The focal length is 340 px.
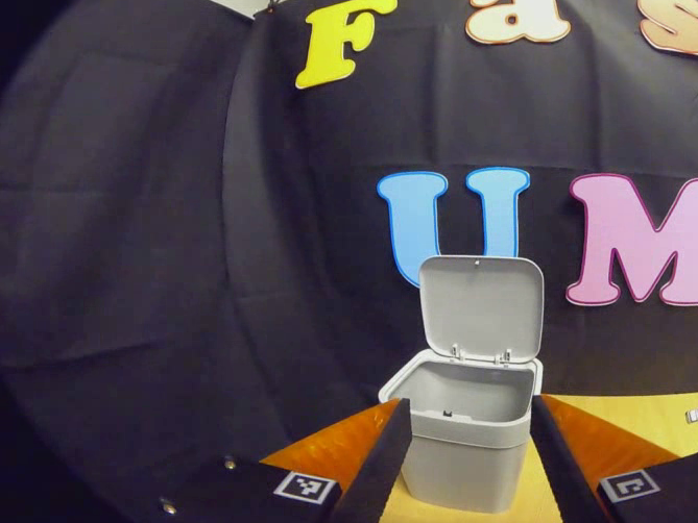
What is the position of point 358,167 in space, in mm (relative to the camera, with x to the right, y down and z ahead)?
(13, -256, 783)

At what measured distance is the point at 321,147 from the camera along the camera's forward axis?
0.832m

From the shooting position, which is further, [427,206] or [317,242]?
[317,242]

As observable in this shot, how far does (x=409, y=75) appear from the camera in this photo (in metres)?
0.669

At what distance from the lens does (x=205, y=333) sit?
82.1 centimetres

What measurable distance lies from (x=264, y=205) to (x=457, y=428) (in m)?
0.782

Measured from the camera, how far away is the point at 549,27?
18.16 inches

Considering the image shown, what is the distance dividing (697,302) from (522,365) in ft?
1.444

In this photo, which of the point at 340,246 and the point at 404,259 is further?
the point at 340,246

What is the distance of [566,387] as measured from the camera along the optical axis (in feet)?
2.140

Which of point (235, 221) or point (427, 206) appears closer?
point (427, 206)

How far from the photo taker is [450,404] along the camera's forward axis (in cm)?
57.9

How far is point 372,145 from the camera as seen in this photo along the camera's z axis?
2.461 ft

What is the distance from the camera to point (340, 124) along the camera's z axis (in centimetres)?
79.0

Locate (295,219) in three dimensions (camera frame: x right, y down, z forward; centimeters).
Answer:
(-15.1, -12.8, 91.4)

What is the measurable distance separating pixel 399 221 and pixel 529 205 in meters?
0.293

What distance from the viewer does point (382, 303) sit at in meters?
0.836

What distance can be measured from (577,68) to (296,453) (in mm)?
793

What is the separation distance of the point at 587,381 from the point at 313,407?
83.1 centimetres

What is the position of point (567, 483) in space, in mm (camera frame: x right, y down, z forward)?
(58, 83, 66)

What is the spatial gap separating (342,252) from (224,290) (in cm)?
34.8
